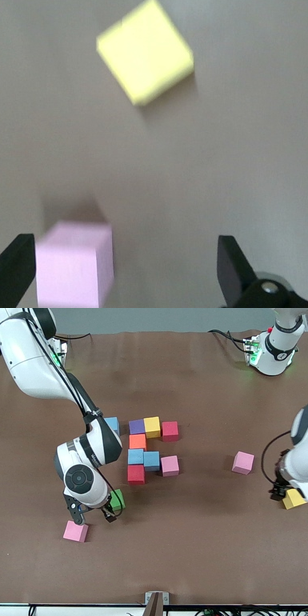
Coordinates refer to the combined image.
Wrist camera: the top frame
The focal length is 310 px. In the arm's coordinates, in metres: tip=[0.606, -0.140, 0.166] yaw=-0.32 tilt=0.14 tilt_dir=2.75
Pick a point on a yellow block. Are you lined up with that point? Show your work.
Yellow block: pixel (145, 60)
Spot straight below the gripper: (159, 180)
Gap right in the picture ≈ -0.003 m
Gap up in the picture ≈ 0.118 m
Picture right, in the arm's axes = (cos(yaw), sin(yaw)) = (cos(-0.32), sin(-0.32)) = (0.949, -0.315)
Picture up, in the arm's axes = (-sin(yaw), cos(yaw)) = (0.315, 0.949)
Move = gap right * picture right + gap up * picture up = -0.003 * (0.949, -0.315) + 0.118 * (0.315, 0.949) = (0.034, 0.113) m
Target = tip + move = (0.606, -0.140) + (0.034, 0.113) = (0.640, -0.027) m
Distance to move = sqrt(0.034^2 + 0.113^2) = 0.118 m
Lined up (within 0.02 m)? 0.118 >= 0.02, so no
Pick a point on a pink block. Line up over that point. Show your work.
Pink block: pixel (76, 266)
Spot straight below the gripper: (159, 180)
Gap right in the picture ≈ -0.074 m
Gap up in the picture ≈ -0.071 m
Picture right, in the arm's axes = (cos(yaw), sin(yaw)) = (cos(-0.32), sin(-0.32)) = (0.949, -0.315)
Picture up, in the arm's axes = (-sin(yaw), cos(yaw)) = (0.315, 0.949)
Move = gap right * picture right + gap up * picture up = -0.074 * (0.949, -0.315) + (-0.071) * (0.315, 0.949) = (-0.093, -0.044) m
Target = tip + move = (0.606, -0.140) + (-0.093, -0.044) = (0.513, -0.184) m
Distance to move = sqrt((-0.093)^2 + (-0.044)^2) = 0.103 m
Lined up before the move (within 0.02 m)? 0.103 >= 0.02, so no
